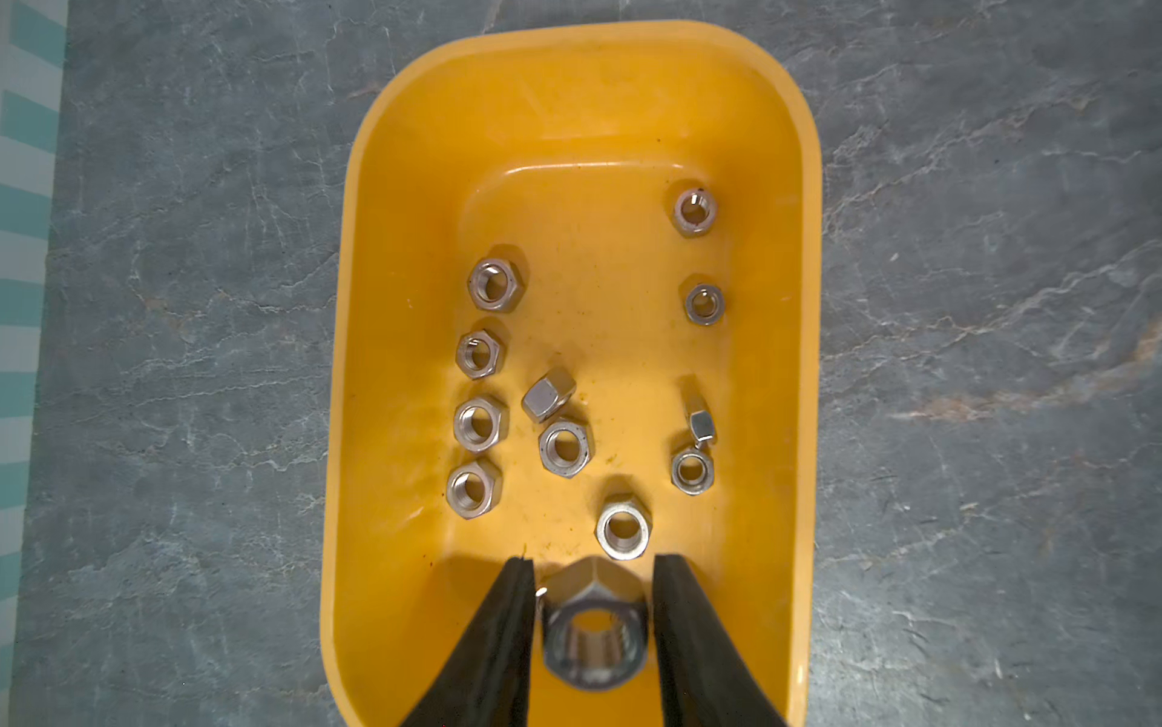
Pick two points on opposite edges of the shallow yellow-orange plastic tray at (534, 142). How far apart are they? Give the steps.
Physical size ≈ 16.3 cm
Opposite edges: (333, 369), (816, 381)
Size in the image = √((816 - 333)² + (381 - 369)²) = 483 px
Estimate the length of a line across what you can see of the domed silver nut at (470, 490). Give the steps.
Physical size ≈ 2.9 cm
Opposite edges: (447, 501), (501, 477)
Size in the image = √((501 - 447)² + (501 - 477)²) = 59 px
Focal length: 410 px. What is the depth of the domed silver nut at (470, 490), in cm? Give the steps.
Distance = focal length · physical size / size in the image = 410 · 2.9 / 59 = 20.2 cm
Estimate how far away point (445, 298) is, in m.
0.203
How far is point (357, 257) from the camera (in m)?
0.151
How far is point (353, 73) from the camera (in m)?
0.227
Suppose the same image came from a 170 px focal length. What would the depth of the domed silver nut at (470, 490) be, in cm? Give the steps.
Distance = focal length · physical size / size in the image = 170 · 2.9 / 59 = 8.4 cm
